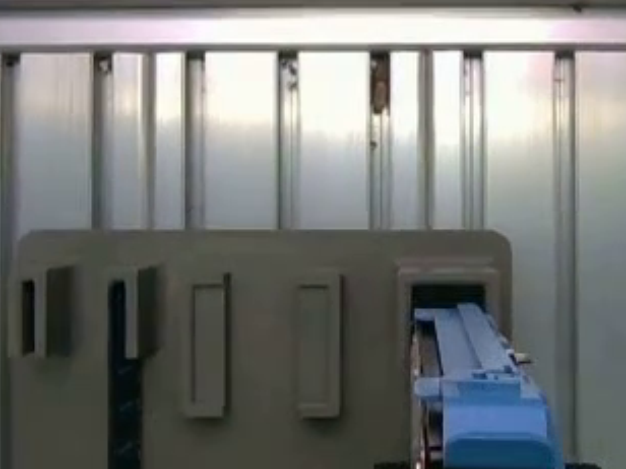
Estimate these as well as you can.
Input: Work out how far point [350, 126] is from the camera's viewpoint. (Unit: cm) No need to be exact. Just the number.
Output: 35
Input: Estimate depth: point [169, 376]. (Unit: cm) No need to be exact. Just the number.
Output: 35
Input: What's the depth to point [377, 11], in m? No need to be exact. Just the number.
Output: 0.35
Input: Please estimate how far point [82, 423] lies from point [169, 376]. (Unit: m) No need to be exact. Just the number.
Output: 0.04
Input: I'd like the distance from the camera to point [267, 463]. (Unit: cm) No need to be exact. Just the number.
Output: 35
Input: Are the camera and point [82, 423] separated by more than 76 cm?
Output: No
